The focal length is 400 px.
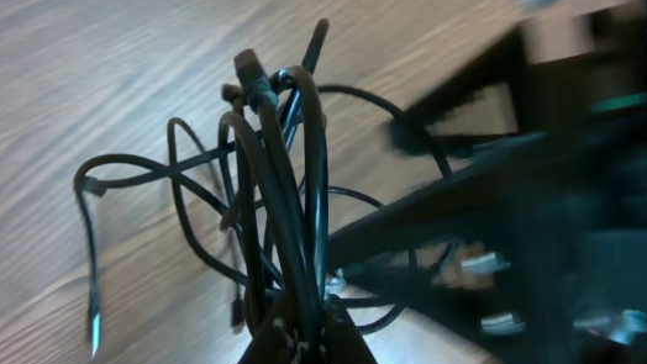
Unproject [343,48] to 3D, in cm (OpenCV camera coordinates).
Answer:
(2.2, -14.6, 43.5)

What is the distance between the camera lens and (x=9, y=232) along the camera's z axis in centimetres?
32.6

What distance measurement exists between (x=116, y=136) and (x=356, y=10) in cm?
28.3

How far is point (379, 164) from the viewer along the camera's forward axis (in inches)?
17.41

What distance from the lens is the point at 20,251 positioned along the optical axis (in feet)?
1.078

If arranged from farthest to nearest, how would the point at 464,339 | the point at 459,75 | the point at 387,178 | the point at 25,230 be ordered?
1. the point at 387,178
2. the point at 25,230
3. the point at 459,75
4. the point at 464,339

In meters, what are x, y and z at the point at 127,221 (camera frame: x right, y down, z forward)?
(-0.176, 0.035, 0.356)

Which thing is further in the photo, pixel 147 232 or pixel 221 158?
pixel 221 158

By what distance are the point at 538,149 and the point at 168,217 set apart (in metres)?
0.341

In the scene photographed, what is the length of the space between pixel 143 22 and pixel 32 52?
0.317 feet

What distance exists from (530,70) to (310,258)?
13.0cm

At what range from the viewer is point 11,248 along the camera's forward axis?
1.072 ft

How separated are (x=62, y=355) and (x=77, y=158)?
0.167 m

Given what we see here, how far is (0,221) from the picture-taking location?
1.066 ft

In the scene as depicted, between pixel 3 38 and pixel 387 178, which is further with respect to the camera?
pixel 387 178

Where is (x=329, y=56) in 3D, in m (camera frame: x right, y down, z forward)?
(0.006, -0.136, 0.428)

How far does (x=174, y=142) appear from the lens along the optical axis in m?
0.373

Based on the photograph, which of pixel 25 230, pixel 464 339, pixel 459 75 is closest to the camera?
pixel 464 339

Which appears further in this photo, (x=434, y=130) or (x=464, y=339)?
(x=434, y=130)

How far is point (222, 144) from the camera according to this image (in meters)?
0.385

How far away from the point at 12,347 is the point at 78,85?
0.225 m

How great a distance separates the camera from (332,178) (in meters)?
0.423

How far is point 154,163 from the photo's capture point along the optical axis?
0.366 m
